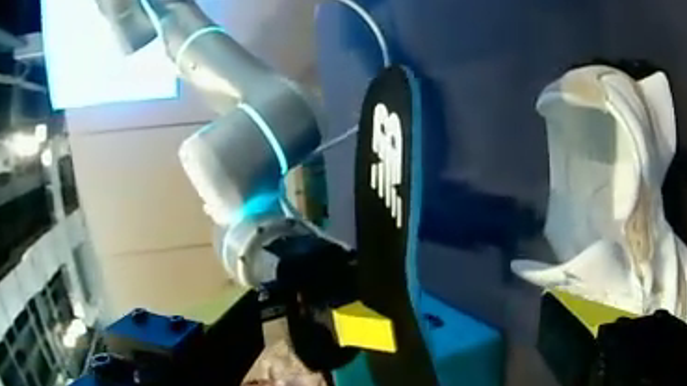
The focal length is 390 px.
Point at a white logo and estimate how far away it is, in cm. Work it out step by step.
Pixel: (388, 127)
Endpoints: (387, 110), (387, 206)
Size in pixels = 206 − 110 = 96 px
Real size ≈ 4.9 cm
Depth = focal length × real size / size in pixels = 390 × 4.9 / 96 = 19.9 cm
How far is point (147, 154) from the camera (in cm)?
188.2
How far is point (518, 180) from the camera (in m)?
0.454
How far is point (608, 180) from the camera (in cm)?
26.2
